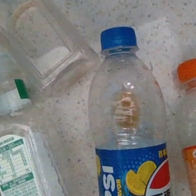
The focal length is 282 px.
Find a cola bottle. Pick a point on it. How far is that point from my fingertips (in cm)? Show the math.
Where the fingertips would meet: at (103, 172), depth ≈ 9.3 cm
Cola bottle: at (131, 131), depth ≈ 20.4 cm
Ahead = object depth - fingertip depth = 20.4 - 9.3 = 11.1 cm
Right of the fingertips ≈ 2.2 cm
Down from the fingertips ≈ 1.1 cm
Straight-line distance = √(ahead² + right² + down²) = √(11.1² + 2.2² + 1.1²) = 11.4 cm
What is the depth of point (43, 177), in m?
0.204
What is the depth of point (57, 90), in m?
0.270
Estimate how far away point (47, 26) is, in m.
0.227
